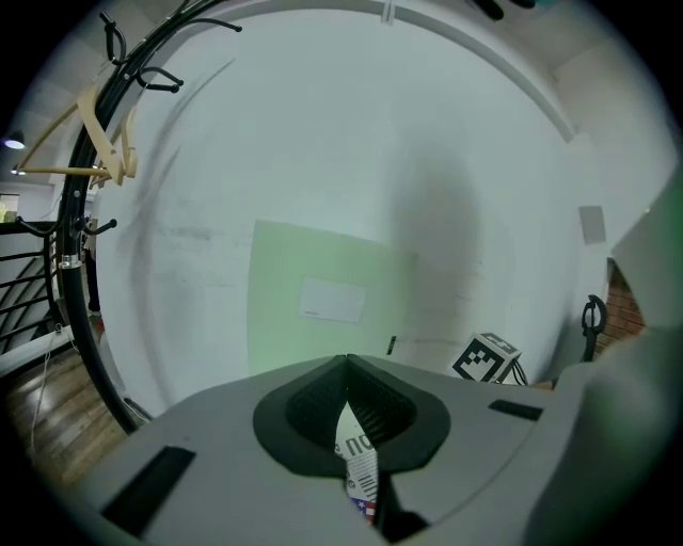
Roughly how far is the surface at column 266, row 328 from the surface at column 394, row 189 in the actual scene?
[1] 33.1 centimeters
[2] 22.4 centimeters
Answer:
1
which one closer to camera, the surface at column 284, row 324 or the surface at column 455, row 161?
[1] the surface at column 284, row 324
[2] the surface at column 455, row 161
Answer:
1
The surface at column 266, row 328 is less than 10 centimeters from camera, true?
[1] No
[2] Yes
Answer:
1
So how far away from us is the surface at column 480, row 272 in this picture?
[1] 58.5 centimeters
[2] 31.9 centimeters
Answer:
2
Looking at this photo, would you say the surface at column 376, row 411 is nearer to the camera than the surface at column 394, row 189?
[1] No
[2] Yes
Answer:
2
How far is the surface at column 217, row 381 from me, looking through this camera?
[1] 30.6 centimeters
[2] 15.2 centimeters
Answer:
1
